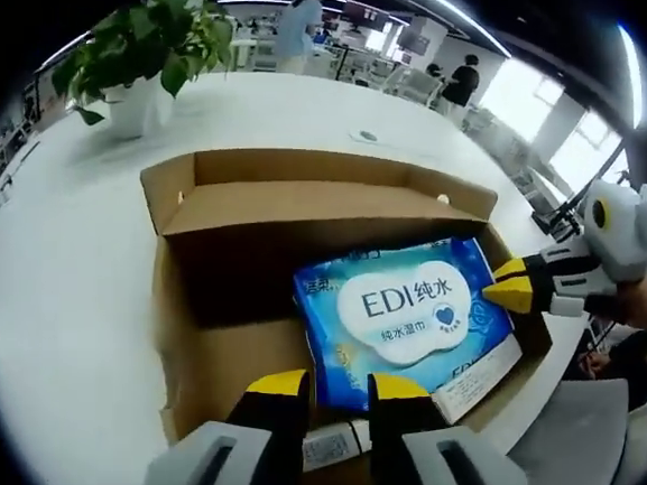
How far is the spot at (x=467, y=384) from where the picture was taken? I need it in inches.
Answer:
4.7 in
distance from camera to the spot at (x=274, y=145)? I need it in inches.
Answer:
14.3 in
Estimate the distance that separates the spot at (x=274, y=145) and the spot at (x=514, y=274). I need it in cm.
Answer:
37.4 cm
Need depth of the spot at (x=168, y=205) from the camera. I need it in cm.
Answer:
13.5 cm
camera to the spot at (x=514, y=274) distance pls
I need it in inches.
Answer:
6.1 in
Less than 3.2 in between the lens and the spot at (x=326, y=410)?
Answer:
no
